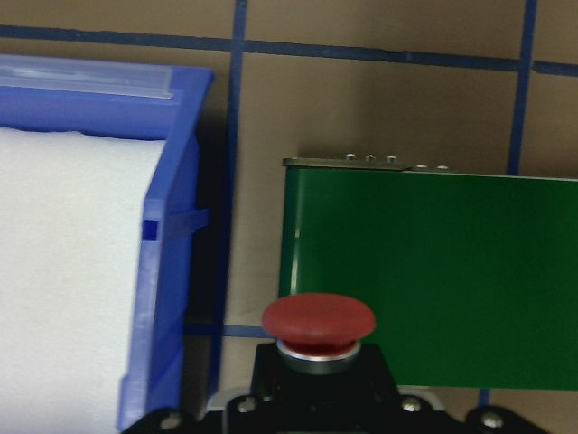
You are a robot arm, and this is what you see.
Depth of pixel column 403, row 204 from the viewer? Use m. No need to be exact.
0.29 meters.
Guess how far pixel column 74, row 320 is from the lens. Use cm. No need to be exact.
About 33 centimeters from the camera.
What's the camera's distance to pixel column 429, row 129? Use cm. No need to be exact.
Somewhere near 35 centimeters.
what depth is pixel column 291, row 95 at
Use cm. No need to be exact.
Pixel column 291, row 95 sits about 35 centimeters away.
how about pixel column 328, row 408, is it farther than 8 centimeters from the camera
yes
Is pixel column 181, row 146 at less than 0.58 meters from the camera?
yes
